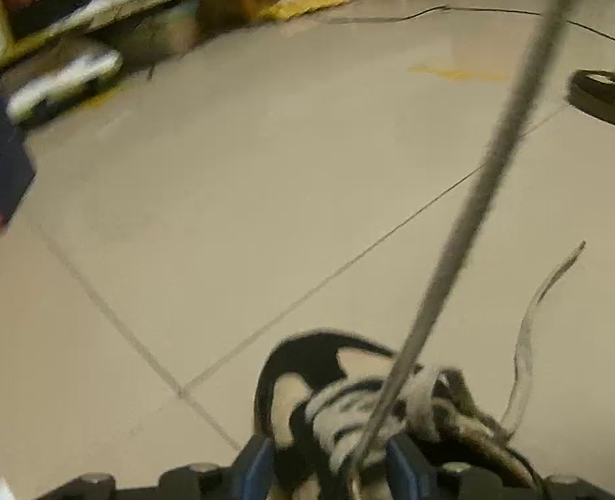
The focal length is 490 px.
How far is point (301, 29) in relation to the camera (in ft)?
3.777

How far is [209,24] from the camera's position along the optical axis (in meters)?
1.347

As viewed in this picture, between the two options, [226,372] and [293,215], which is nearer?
[226,372]

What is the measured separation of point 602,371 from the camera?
0.259 m

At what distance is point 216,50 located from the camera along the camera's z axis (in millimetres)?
1128

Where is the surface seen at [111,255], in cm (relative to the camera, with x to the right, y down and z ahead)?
(-19.2, 0.1, 45.9)

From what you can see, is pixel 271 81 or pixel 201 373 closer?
pixel 201 373

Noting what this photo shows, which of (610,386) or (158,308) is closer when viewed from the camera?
(610,386)

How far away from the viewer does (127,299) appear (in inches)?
15.61

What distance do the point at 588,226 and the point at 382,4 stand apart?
3.902 ft

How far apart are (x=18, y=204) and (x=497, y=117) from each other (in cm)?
65.5

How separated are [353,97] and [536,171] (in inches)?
12.21

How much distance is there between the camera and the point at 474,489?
0.275ft

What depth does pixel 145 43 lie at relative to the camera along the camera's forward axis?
1.092 meters

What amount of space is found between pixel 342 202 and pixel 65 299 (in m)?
0.270

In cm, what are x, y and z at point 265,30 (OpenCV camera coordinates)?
(-11.5, -59.3, 123.1)

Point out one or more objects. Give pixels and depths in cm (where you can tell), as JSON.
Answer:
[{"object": "grey lace", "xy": [491, 160]}, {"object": "black-and-cream shoe", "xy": [332, 432]}, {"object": "tiled floor", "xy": [174, 233], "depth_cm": 46.4}]

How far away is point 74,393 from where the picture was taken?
0.320m
